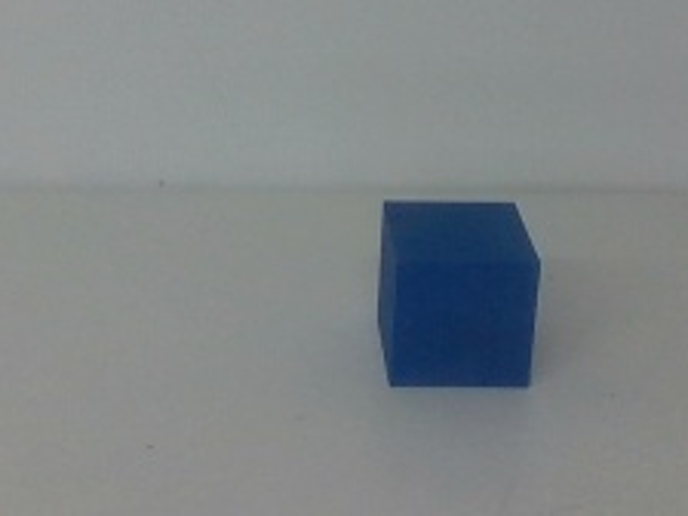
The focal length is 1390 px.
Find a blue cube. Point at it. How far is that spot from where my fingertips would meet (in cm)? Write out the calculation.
Where the fingertips would meet: at (341, 476), depth: about 11.9 cm
Blue cube: at (456, 253), depth: about 48.8 cm
Ahead = object depth - fingertip depth = 48.8 - 11.9 = 36.9 cm
Right of the fingertips: about 5.2 cm
Down from the fingertips: about 1.1 cm
Straight-line distance = sqrt(ahead^2 + right^2 + down^2) = sqrt(36.9^2 + 5.2^2 + 1.1^2) = 37.3 cm
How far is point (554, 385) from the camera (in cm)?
50.7
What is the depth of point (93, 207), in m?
0.653
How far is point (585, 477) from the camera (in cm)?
45.4
